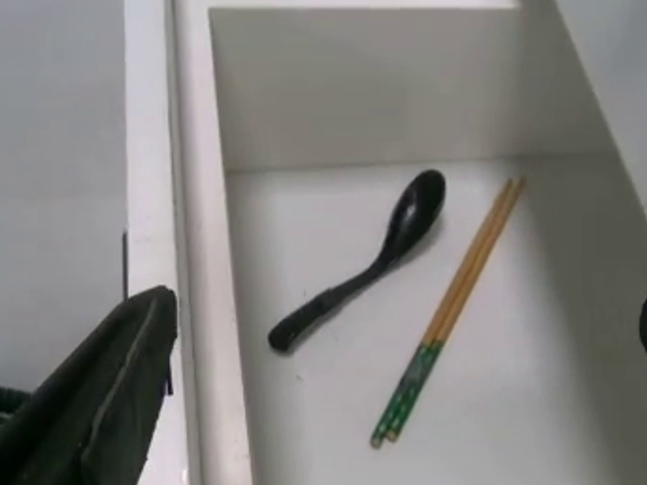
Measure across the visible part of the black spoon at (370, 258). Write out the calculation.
Real size: about 16.4 cm
Opposite edges: (282, 352), (444, 181)
Size in pixels = sqrt((444 - 282)^2 + (352 - 181)^2) = 236 px
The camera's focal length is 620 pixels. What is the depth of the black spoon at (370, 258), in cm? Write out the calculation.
Distance = focal length * real size / size in pixels = 620 * 16.4 / 236 = 43.1 cm
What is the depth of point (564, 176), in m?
0.47
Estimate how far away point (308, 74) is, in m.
0.38
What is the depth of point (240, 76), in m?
0.37
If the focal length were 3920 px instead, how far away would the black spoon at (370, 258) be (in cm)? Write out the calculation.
Distance = focal length * real size / size in pixels = 3920 * 16.4 / 236 = 272.4 cm
